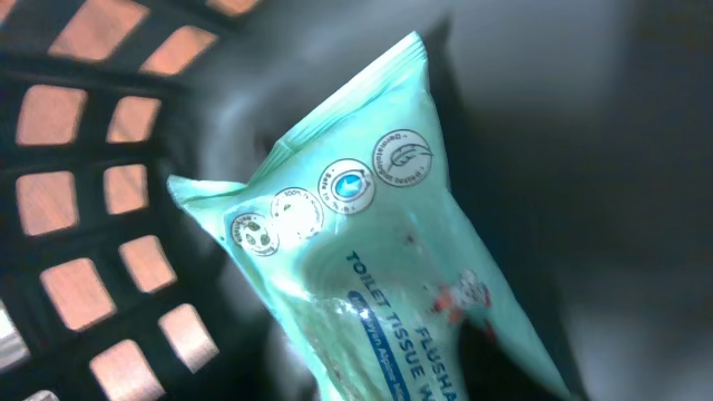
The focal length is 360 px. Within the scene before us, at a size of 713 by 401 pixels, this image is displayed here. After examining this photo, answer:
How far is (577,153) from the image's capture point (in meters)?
0.104

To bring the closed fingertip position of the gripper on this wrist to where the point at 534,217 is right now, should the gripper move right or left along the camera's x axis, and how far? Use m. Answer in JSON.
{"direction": "right", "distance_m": 0.054}

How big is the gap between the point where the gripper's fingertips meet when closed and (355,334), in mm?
7

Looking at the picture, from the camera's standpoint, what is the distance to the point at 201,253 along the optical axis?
0.478 ft

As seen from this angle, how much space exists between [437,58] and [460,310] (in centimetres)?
7.3

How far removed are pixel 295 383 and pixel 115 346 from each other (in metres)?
0.069

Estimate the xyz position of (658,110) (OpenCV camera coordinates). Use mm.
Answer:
(80, -24, 96)

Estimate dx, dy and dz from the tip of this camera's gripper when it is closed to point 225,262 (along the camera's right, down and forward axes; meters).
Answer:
(-0.054, -0.009, 0.053)

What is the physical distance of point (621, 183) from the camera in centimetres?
10.2

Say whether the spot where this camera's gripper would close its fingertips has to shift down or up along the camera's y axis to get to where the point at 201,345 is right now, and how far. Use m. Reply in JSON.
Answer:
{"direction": "down", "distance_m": 0.021}

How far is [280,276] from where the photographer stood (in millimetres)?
94

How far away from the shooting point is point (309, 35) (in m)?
0.114

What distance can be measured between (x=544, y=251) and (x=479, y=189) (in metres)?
0.027

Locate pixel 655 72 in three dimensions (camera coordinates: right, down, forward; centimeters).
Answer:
(7.8, -3.4, 9.4)

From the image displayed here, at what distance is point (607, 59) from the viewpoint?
97 mm

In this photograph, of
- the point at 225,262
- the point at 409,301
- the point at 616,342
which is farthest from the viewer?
the point at 225,262

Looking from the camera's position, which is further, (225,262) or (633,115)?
(225,262)

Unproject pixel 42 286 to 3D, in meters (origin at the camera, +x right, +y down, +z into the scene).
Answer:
(-0.091, 0.025, 0.103)

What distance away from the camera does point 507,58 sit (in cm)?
10.5

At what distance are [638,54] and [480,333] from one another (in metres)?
0.084

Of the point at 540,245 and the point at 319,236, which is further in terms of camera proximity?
the point at 540,245

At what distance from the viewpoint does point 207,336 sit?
5.51 inches

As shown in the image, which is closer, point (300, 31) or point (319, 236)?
point (319, 236)

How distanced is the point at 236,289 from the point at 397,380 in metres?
0.088

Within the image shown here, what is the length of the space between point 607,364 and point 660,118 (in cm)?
7.4

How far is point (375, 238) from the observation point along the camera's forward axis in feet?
0.292

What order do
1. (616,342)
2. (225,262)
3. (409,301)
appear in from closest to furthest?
1. (409,301)
2. (616,342)
3. (225,262)
